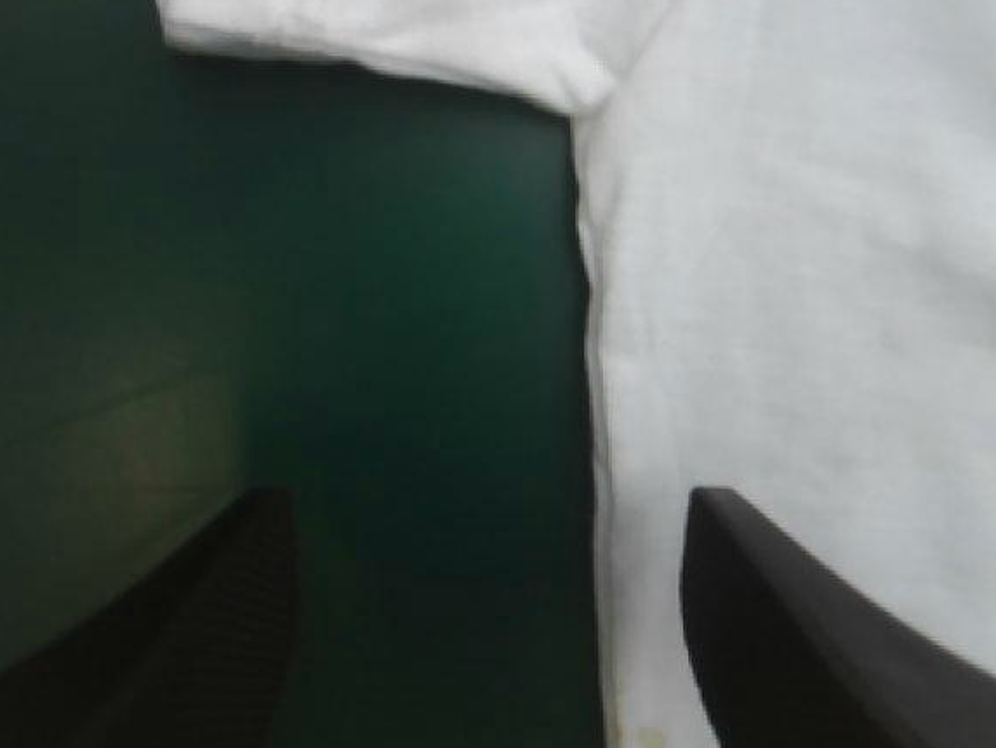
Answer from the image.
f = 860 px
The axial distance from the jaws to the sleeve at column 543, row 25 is 4 cm.
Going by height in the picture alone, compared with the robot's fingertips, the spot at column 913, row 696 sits lower.
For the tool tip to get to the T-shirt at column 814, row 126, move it 5 cm right, 5 cm up and 4 cm forward.
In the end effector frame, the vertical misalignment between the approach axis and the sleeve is 7 cm up.
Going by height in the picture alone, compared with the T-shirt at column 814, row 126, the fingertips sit lower.
